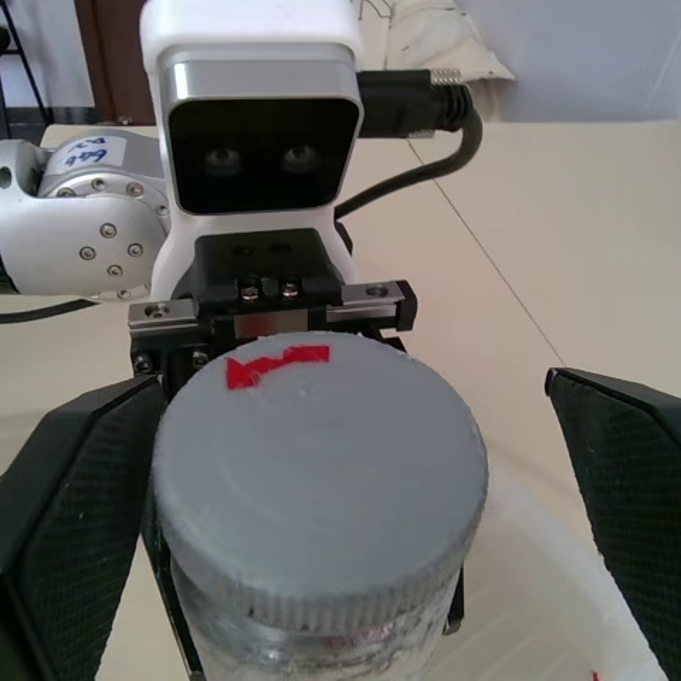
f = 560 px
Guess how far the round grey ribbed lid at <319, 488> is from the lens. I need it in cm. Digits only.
7.1
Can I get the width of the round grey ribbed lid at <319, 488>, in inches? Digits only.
1.8
